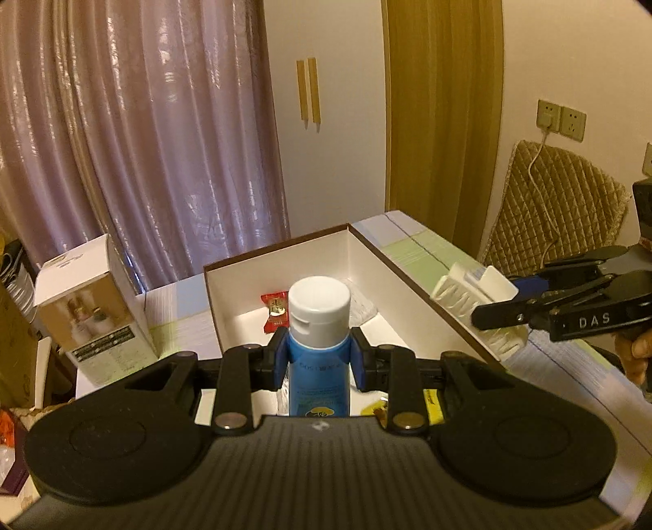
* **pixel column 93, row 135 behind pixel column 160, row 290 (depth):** 364 mm
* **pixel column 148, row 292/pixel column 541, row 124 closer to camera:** pixel column 148, row 292
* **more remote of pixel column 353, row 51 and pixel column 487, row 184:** pixel column 487, row 184
